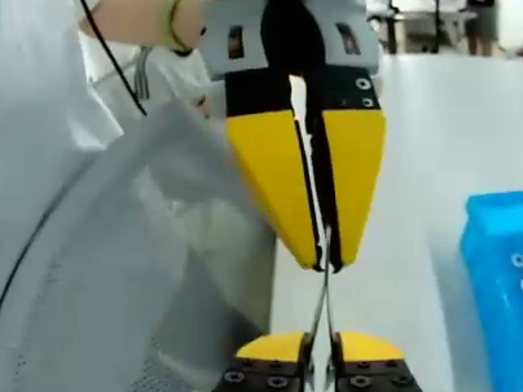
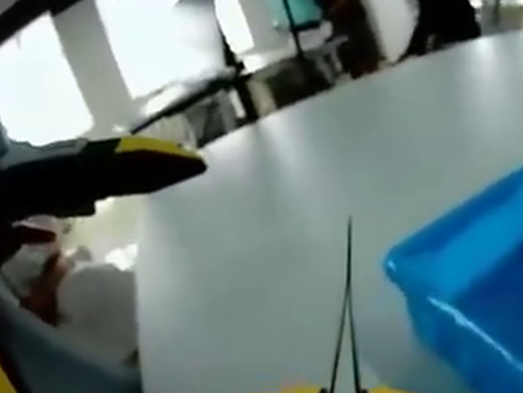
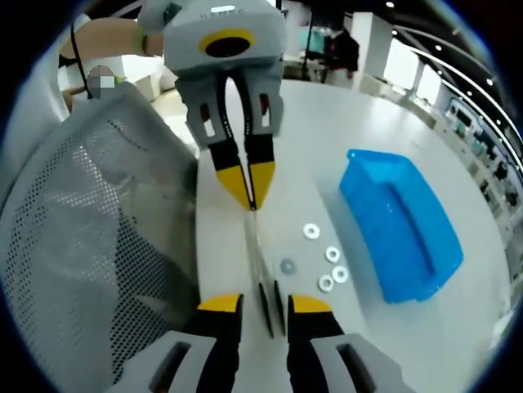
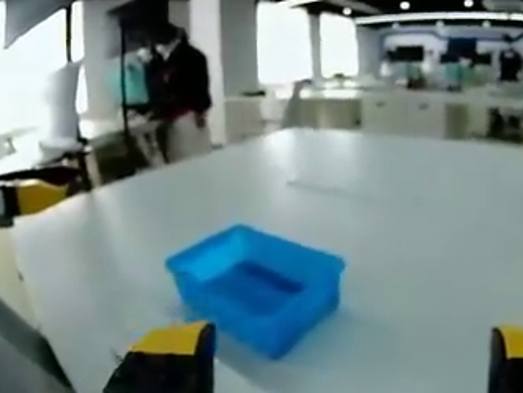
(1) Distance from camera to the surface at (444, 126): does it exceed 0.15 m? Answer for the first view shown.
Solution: yes
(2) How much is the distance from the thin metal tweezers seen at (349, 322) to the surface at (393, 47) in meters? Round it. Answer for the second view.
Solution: Just about 3.94 m.
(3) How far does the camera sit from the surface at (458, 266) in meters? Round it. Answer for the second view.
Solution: Depth: 0.17 m.
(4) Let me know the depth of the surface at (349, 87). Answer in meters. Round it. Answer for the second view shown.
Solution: Close to 0.74 m.
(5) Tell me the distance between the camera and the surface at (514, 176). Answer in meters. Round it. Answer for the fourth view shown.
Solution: Depth: 0.61 m.
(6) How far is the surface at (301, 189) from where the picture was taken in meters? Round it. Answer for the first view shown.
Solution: About 0.08 m.
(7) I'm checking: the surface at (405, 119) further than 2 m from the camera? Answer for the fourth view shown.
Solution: yes
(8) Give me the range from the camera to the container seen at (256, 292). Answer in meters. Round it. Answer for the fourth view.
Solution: Depth: 0.38 m.
